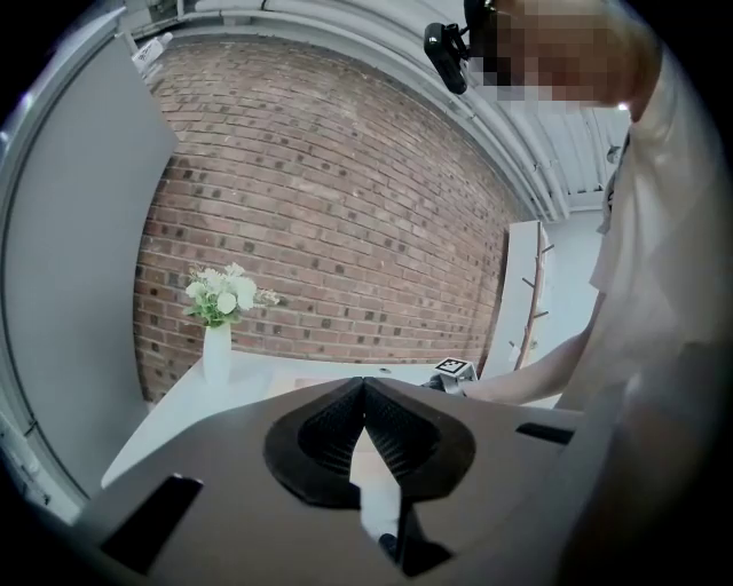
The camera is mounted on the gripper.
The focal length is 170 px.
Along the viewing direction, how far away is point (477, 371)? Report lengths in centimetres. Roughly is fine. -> The camera is 127 centimetres from point (477, 371).
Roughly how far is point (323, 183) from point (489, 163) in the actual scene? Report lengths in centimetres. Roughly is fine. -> Estimated: 160 centimetres.
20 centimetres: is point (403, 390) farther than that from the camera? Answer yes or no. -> no
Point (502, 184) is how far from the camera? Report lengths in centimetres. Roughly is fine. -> 124 centimetres or so.
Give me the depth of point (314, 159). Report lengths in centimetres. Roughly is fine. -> Around 61 centimetres.
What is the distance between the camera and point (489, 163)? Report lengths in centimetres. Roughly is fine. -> 115 centimetres or so.
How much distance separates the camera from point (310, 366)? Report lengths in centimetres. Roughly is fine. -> About 64 centimetres from the camera.
